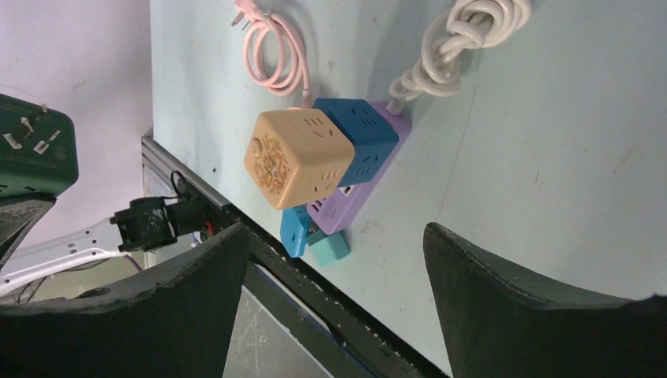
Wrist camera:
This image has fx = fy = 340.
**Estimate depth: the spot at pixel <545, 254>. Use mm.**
Approx. 275mm.

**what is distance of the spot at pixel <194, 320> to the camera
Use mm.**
Approx. 95mm.

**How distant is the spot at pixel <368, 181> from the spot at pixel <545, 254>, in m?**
Approx. 0.162m.

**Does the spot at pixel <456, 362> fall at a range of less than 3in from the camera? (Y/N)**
N.

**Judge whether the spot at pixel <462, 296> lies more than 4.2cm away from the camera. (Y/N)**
Y.

